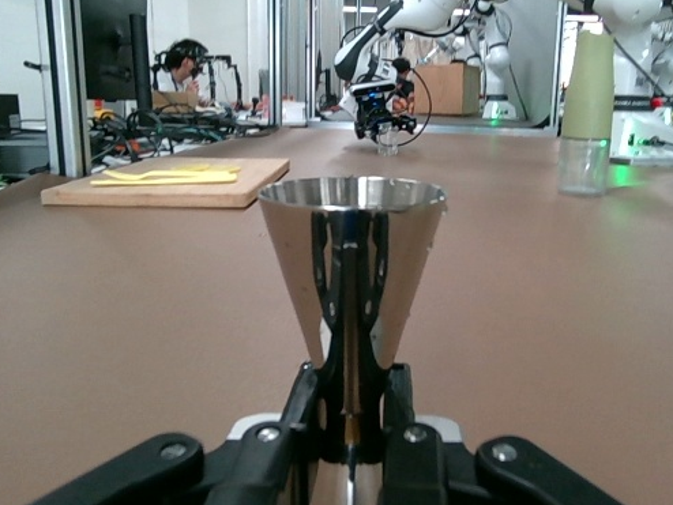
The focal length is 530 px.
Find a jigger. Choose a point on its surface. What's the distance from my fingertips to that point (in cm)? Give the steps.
Where the fingertips would meet: pixel (354, 394), depth ≈ 16.4 cm
Jigger: pixel (350, 237), depth ≈ 11.3 cm
Forward = object depth - fingertip depth = 11.3 - 16.4 = -5.1 cm
Right of the fingertips ≈ 0.2 cm
Down from the fingertips ≈ -5.3 cm
Straight-line distance = sqrt(forward^2 + right^2 + down^2) = sqrt((-5.1)^2 + 0.2^2 + (-5.3)^2) = 7.4 cm
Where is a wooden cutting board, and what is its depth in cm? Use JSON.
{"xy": [239, 196], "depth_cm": 62.3}
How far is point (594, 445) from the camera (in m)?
0.21
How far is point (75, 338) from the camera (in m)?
0.29
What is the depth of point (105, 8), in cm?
130.8
